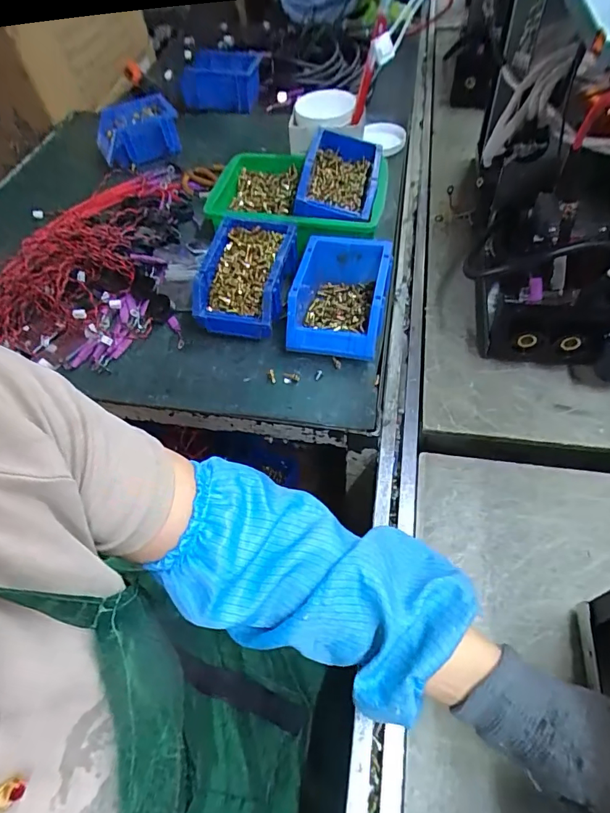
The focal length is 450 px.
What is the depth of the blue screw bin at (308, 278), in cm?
57.3
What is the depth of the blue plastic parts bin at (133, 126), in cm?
85.4
